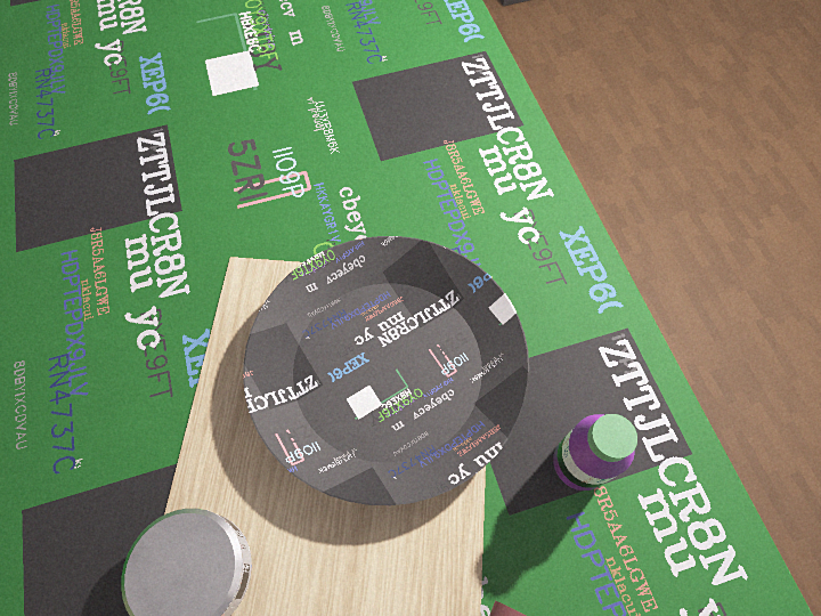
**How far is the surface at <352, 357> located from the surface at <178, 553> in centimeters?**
19.9 cm.

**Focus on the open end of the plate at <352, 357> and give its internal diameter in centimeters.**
23.4 cm.

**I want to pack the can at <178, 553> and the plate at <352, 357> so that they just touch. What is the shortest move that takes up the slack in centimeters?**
5.5 cm.

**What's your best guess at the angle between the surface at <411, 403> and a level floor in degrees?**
0 deg.

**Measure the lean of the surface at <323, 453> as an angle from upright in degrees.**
55 deg.

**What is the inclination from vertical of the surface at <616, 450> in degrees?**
90 deg.

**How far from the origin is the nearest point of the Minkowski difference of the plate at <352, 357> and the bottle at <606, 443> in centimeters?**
3.7 cm.

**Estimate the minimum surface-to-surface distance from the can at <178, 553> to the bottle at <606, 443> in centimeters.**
24.7 cm.

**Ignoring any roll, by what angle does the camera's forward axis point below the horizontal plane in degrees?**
64 deg.

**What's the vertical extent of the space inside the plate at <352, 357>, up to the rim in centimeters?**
2.4 cm.

